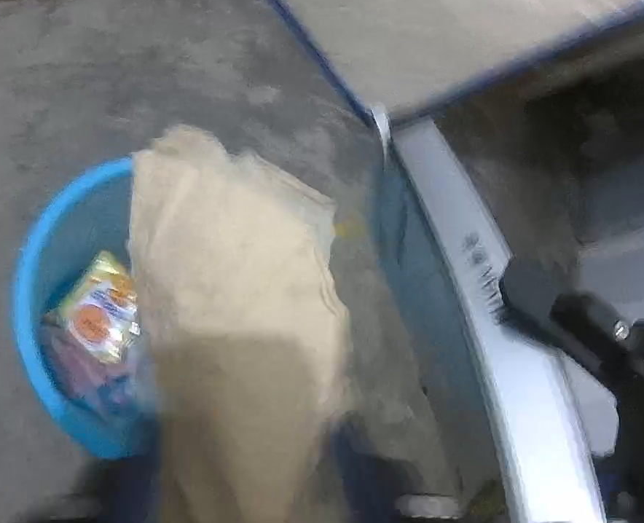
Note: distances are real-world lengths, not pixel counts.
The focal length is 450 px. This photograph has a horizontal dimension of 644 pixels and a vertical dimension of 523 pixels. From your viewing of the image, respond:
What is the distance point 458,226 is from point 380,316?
2.200ft

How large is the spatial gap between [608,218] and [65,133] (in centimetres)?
255.1

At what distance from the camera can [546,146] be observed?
6.795 ft

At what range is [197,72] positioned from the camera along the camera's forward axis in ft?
2.226

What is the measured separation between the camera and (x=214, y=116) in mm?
678

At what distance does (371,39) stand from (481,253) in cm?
80.8

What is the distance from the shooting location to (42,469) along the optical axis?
38.5 centimetres

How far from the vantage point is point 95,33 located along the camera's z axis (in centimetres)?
56.5

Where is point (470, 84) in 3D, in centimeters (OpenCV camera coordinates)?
(29.5, -34.6, 79.1)

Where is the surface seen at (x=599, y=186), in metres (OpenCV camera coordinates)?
(1.830, -0.532, 2.498)

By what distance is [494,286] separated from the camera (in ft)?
0.472

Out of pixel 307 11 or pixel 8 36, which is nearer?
pixel 8 36

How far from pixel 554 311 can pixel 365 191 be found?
77.3 centimetres

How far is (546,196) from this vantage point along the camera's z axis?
182.2 centimetres

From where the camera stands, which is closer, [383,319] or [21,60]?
[21,60]

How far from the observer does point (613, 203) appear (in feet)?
7.335

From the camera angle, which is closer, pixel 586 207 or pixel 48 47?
pixel 48 47
